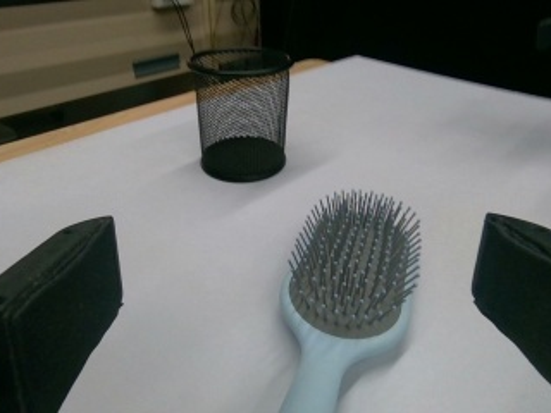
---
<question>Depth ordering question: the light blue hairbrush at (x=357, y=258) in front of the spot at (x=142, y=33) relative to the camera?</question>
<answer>yes</answer>
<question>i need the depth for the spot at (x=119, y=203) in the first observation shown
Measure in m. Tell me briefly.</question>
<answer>It's roughly 0.303 m from the lens.</answer>
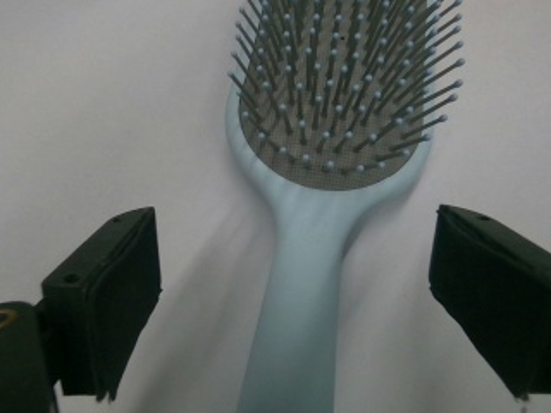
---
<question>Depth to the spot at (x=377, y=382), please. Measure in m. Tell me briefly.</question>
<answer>Roughly 0.115 m from the viewpoint.</answer>
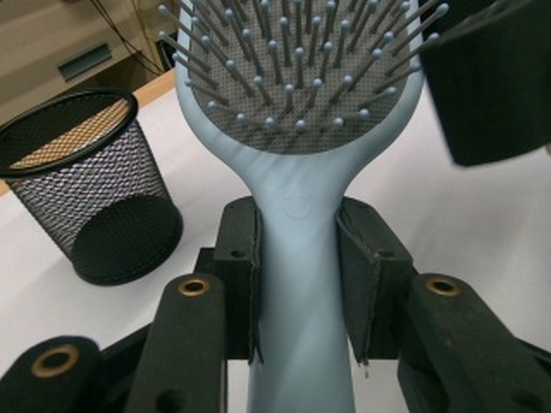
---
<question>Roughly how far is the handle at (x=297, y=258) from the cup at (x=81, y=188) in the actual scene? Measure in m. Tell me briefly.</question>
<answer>approx 0.152 m</answer>
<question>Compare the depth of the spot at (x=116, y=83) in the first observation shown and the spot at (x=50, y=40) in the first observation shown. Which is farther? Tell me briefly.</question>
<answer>The spot at (x=116, y=83) in the first observation shown.</answer>
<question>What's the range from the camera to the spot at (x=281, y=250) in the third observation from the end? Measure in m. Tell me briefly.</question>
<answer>0.262 m, roughly.</answer>
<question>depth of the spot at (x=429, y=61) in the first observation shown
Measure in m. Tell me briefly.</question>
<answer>Estimated at 1.061 m.</answer>
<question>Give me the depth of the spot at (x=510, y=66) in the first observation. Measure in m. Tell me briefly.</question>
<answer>Maybe 0.899 m.</answer>
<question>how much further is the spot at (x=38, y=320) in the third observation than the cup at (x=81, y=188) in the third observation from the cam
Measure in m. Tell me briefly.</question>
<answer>I'd say 0.035 m.</answer>
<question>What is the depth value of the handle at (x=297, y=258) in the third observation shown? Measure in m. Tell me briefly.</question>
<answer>0.088 m or so.</answer>
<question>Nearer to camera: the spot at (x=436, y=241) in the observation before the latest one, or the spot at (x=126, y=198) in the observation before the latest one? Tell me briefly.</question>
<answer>The spot at (x=436, y=241) in the observation before the latest one is closer.</answer>
